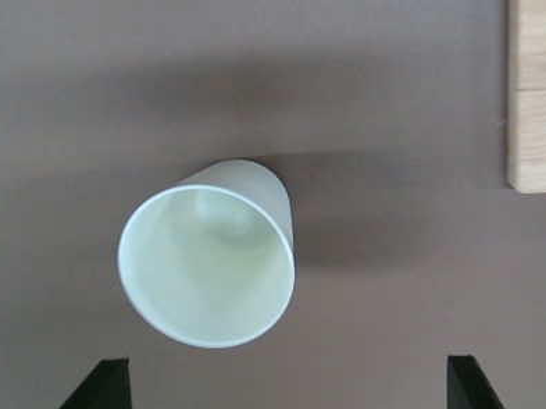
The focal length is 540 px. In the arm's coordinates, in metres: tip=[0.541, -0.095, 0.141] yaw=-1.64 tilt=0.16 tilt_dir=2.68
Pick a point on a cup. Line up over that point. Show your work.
Cup: pixel (239, 284)
Where the gripper would land: (317, 207)
Error right in the picture ≈ -0.037 m
Error up in the picture ≈ -0.026 m
Picture right, in the arm's axes = (cos(yaw), sin(yaw)) = (cos(-1.64), sin(-1.64)) = (-0.069, -0.998)
Picture up, in the arm's axes = (-sin(yaw), cos(yaw)) = (0.998, -0.069)
Move = error right · picture right + error up · picture up = -0.037 · (-0.069, -0.998) + (-0.026) · (0.998, -0.069) = (-0.023, 0.039) m
New position = tip + move = (0.541, -0.095) + (-0.023, 0.039) = (0.518, -0.056) m
Length of the move = √((-0.023)² + 0.039²) = 0.045 m
Lined up to begin with (within 0.02 m)? 0.045 ≥ 0.02, so no
